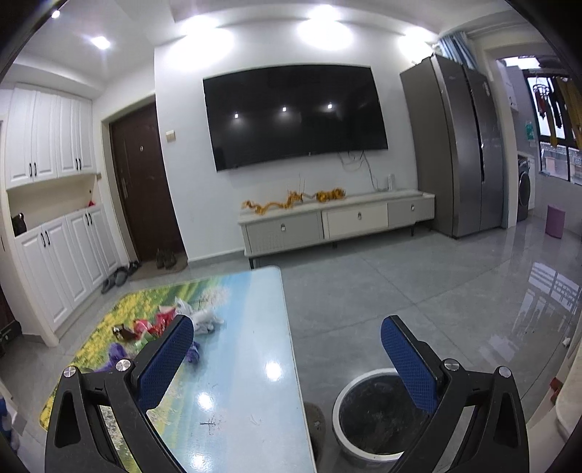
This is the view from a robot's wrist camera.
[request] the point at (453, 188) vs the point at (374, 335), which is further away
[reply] point at (453, 188)
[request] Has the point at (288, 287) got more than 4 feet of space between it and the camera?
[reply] Yes.
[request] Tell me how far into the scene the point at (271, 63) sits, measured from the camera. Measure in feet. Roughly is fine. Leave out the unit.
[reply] 5
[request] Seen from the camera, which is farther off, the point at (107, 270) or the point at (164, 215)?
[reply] point at (164, 215)
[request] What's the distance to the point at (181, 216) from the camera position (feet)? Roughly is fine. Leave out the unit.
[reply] 6
